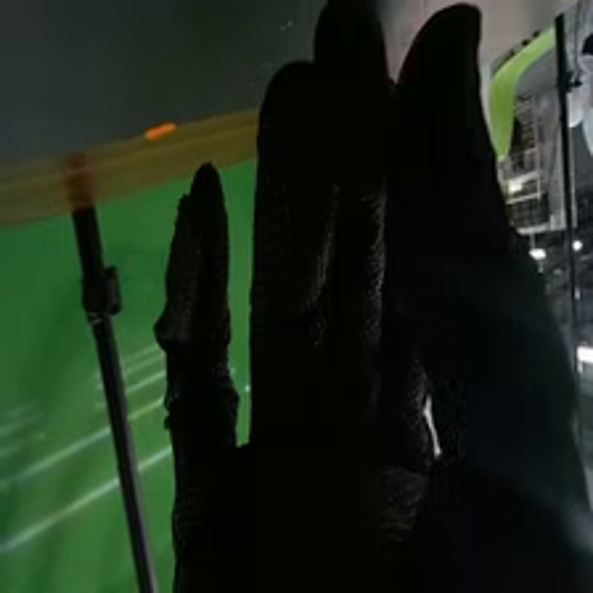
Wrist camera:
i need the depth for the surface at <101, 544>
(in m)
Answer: Roughly 1.128 m.
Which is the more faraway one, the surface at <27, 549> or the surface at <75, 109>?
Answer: The surface at <27, 549>.
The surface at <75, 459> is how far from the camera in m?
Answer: Roughly 1.089 m.
